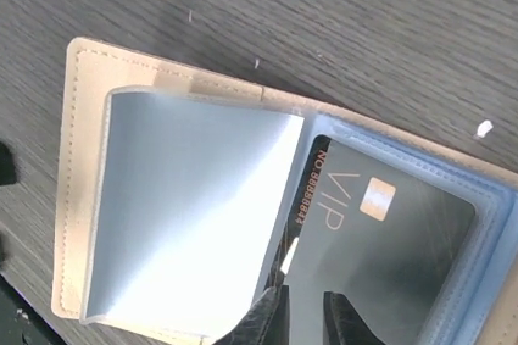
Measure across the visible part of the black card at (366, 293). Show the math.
Physical size ≈ 4.5 cm
Opposite edges: (291, 258), (426, 321)
Apparent size = sqrt((426 - 291)^2 + (321 - 258)^2) = 149 px
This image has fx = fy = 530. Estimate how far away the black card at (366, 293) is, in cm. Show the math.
Depth = focal length * physical size / apparent size = 530 * 4.5 / 149 = 16.0 cm
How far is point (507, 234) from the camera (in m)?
0.143
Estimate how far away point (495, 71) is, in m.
0.143
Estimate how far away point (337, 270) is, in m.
0.161
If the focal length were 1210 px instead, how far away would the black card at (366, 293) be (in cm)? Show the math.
Depth = focal length * physical size / apparent size = 1210 * 4.5 / 149 = 36.5 cm
